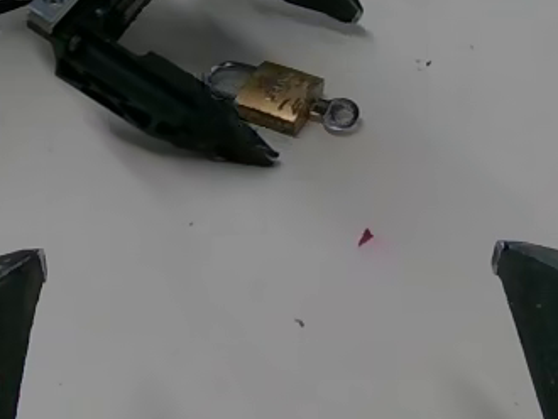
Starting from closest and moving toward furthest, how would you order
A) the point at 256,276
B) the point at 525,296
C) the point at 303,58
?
the point at 525,296 → the point at 256,276 → the point at 303,58

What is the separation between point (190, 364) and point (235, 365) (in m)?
0.012

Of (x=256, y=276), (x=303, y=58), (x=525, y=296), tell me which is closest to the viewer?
(x=525, y=296)

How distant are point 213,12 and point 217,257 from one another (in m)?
0.114

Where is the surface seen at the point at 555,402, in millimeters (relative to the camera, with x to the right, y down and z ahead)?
(36, 25, 90)

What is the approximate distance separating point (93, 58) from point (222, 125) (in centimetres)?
4.6

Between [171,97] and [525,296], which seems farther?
[171,97]

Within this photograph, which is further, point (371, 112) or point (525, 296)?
point (371, 112)

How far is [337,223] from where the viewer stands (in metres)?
0.200

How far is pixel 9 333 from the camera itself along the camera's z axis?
0.083 meters

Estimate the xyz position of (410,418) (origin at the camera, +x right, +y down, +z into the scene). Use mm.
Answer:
(30, 49, 159)

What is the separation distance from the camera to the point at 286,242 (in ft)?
0.642

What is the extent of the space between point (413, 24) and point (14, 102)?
150mm

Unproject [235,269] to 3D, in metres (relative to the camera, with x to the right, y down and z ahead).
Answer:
(-0.012, 0.017, 0.190)

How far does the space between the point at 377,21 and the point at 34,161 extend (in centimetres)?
13.7

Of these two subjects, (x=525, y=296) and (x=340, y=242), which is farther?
(x=340, y=242)

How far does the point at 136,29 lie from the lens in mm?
256

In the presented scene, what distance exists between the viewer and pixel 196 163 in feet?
0.703

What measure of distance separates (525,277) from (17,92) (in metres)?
0.193

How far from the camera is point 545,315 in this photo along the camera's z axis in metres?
0.094

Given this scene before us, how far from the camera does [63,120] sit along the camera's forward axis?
8.88 inches

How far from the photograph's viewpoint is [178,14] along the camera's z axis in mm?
260

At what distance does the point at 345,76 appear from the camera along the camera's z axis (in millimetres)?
239
